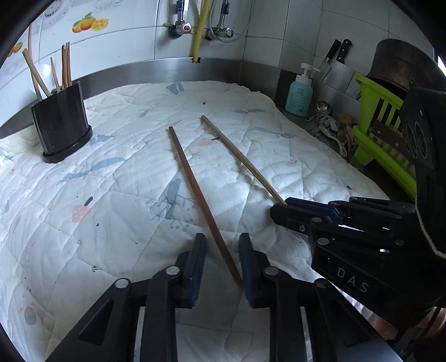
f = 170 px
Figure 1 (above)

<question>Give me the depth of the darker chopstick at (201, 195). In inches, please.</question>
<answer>around 6.0 inches</answer>
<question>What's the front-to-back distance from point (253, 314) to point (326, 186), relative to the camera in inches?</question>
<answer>around 4.0 inches</answer>
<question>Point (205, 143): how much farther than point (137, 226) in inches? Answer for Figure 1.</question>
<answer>around 3.9 inches</answer>
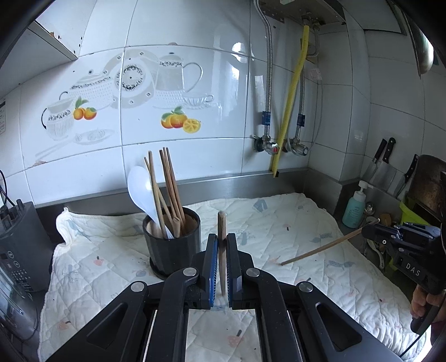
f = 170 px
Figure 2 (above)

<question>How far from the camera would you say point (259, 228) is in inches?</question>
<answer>around 18.0 inches</answer>
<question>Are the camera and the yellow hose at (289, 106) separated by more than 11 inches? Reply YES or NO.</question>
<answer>YES</answer>
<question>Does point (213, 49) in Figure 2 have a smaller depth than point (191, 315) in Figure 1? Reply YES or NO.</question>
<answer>NO</answer>
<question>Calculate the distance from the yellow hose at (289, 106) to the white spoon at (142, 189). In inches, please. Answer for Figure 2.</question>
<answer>around 17.9 inches</answer>
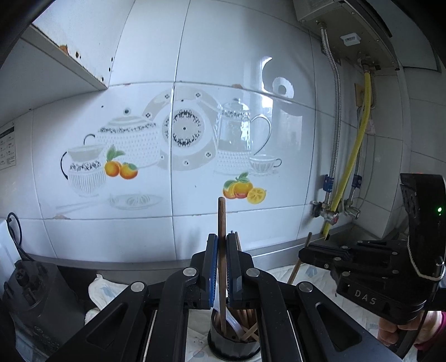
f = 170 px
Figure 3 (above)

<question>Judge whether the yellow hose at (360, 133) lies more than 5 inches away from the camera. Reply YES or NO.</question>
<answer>YES</answer>
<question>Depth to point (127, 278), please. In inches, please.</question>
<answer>around 11.8 inches</answer>
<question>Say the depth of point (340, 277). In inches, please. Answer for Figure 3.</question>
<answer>around 4.0 inches</answer>
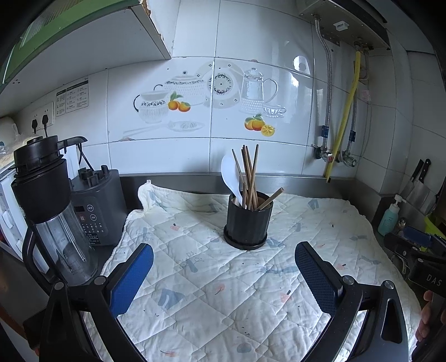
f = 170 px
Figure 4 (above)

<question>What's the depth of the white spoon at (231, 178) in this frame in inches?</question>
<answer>around 16.3 inches</answer>
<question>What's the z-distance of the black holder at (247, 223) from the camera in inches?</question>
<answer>around 14.5 inches</answer>
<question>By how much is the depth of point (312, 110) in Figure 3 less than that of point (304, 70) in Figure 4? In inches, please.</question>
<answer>2.5 inches</answer>
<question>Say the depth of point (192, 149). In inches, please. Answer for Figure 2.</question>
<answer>around 17.0 inches</answer>
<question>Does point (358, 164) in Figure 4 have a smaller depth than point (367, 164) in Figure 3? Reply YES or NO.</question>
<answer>NO</answer>
